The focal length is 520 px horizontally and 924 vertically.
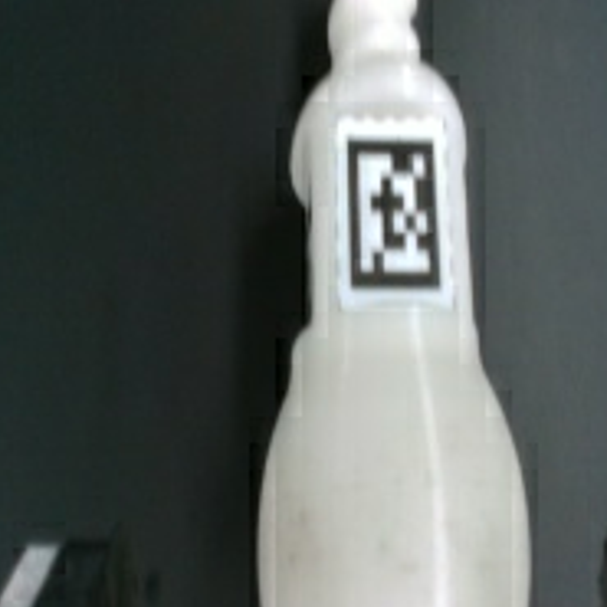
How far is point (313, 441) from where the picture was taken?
0.326 feet

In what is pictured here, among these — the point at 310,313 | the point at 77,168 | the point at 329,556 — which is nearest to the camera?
the point at 329,556

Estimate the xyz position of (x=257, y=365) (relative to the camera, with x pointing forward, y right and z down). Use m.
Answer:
(0.150, -0.013, 0.010)

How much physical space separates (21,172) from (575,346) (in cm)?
16.5

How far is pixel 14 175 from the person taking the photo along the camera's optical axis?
15.2 cm

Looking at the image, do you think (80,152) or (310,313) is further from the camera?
(80,152)

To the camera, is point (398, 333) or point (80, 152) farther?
point (80, 152)

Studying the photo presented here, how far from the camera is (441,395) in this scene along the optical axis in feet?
0.319

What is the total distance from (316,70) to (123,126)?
5.7cm

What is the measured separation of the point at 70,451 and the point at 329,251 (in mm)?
83

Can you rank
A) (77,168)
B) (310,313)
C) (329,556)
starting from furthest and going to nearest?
1. (77,168)
2. (310,313)
3. (329,556)

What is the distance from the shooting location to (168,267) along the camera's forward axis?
15.1 centimetres

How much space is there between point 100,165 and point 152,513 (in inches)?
2.27

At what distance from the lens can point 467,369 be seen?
0.103 meters

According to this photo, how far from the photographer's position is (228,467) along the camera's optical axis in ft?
0.482

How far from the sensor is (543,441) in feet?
0.494

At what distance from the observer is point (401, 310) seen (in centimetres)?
10.5

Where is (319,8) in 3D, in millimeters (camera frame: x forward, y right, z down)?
(159, 5, -51)

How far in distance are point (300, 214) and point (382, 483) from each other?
7.2 centimetres

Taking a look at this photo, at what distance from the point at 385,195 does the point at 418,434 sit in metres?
0.032

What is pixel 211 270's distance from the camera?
15.1cm

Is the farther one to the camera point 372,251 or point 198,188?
point 198,188

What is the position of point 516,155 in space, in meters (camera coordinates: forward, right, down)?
(0.158, 0.066, -0.026)
